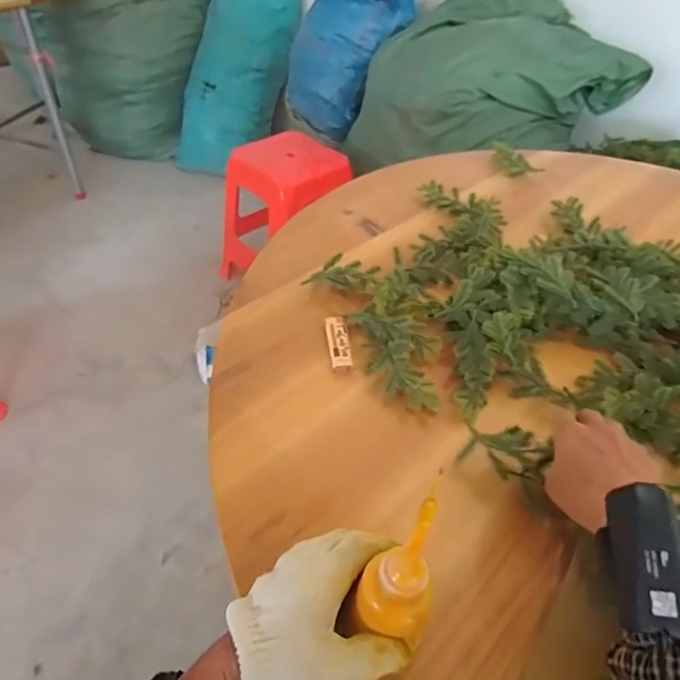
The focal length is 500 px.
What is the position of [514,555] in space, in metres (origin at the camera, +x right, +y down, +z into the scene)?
(0.144, 0.178, 0.414)

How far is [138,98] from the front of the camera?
227.6 centimetres

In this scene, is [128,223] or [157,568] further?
[128,223]

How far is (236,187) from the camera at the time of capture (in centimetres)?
161.4

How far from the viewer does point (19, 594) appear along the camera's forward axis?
1025 mm

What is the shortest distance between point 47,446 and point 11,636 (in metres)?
0.43

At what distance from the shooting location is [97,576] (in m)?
1.06

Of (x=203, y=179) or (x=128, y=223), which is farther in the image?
(x=203, y=179)

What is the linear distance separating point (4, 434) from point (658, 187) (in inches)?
61.00

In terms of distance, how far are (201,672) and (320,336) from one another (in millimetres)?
335

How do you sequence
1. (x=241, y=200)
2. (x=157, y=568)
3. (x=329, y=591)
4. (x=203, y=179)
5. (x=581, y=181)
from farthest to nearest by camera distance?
(x=203, y=179)
(x=241, y=200)
(x=157, y=568)
(x=581, y=181)
(x=329, y=591)

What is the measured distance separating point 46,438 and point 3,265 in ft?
2.81

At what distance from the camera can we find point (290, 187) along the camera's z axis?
1.43 meters

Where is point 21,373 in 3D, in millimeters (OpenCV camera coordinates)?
(-911, 97, 1436)

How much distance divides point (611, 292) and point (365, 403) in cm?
31.7

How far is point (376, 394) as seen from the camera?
0.53 meters

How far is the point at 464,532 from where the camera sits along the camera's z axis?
16.77 inches

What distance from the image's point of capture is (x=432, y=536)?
0.42 meters

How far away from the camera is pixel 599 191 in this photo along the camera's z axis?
0.88 metres

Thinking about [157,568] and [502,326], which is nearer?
[502,326]

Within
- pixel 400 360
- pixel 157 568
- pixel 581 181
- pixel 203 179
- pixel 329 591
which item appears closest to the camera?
pixel 329 591

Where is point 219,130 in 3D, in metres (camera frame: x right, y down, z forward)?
(-0.519, -0.905, 2.161)

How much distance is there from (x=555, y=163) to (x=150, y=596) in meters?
1.19
